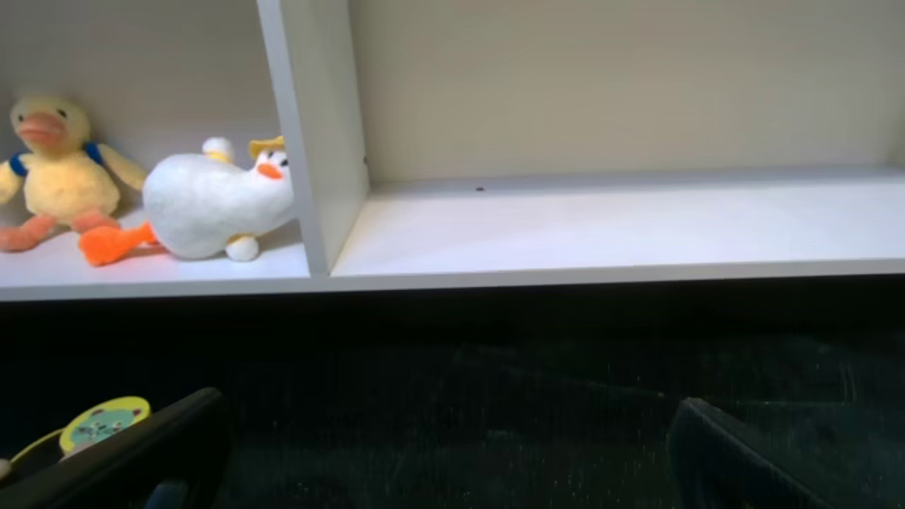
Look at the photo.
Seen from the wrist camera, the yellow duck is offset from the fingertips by 322 millimeters left.
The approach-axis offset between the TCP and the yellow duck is 286 millimeters.
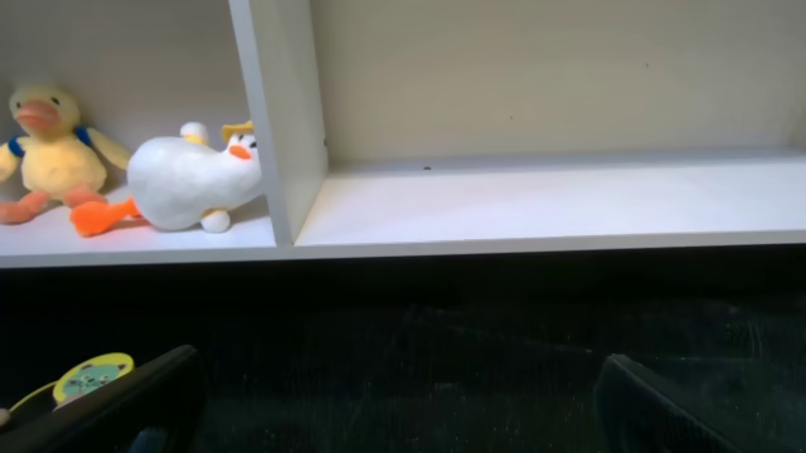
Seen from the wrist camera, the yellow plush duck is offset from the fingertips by 321 millimeters left.
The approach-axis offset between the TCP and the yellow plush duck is 286 millimeters.
